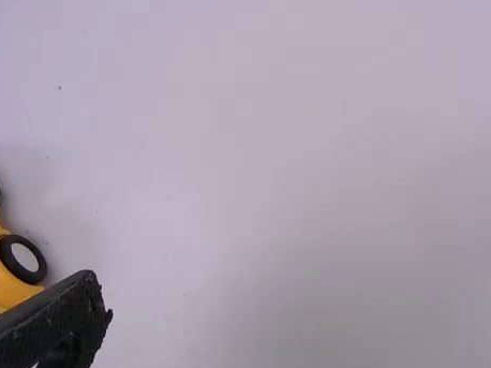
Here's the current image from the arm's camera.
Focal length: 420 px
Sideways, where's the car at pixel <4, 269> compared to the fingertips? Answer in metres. It comes to 0.131 metres to the left.
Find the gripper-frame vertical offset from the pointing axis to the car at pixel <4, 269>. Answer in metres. Move 0.058 metres down.
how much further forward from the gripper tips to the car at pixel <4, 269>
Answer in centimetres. About 6.7 centimetres along the axis.
